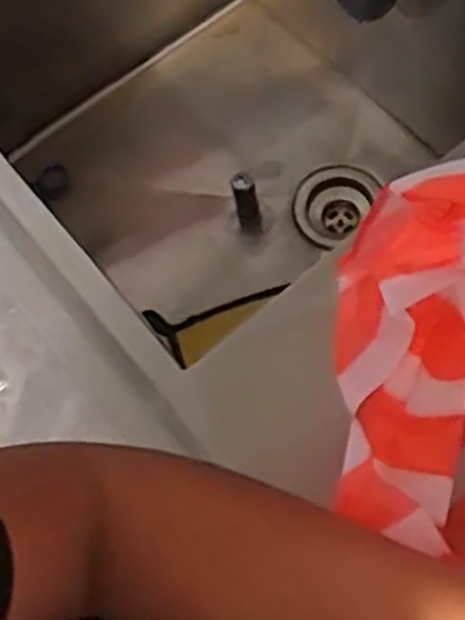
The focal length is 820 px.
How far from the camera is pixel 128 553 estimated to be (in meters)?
0.35

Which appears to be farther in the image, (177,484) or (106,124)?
(106,124)

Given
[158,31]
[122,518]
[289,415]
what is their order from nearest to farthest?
[122,518]
[289,415]
[158,31]

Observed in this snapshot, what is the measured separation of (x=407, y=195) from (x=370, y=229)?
0.127ft

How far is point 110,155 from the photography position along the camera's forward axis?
1.22 metres

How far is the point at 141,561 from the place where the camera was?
13.88 inches

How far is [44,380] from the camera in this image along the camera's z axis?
2.144 feet

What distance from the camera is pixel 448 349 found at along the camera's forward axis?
1.307 feet

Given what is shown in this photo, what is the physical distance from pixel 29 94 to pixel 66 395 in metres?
0.66

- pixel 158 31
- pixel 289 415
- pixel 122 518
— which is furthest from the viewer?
pixel 158 31

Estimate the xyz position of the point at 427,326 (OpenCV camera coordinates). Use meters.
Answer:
(0.096, 0.007, 0.397)

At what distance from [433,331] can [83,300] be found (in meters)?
0.30

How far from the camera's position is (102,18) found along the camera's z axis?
1092 millimetres

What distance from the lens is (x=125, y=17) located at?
110.7 centimetres

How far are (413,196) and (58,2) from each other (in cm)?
83.1

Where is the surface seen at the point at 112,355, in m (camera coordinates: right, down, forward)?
(-0.085, 0.031, 0.615)

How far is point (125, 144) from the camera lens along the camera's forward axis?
1.21 meters

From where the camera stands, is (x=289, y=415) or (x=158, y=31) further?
(x=158, y=31)

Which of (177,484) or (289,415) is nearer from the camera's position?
(177,484)

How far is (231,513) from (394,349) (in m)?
0.10

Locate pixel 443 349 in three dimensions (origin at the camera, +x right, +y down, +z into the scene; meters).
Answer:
(0.104, 0.019, 0.399)

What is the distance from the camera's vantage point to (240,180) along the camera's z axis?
94.7 centimetres

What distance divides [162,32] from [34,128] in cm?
23.6
